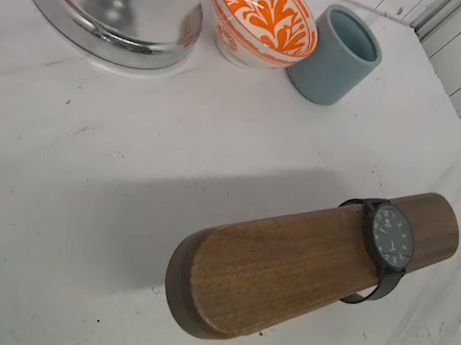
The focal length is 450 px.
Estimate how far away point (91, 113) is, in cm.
31.3
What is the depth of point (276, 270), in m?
0.23
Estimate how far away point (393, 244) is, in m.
0.29
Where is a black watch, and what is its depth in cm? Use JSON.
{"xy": [385, 226], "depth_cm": 29.5}
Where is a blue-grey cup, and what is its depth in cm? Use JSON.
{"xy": [345, 57], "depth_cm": 42.9}
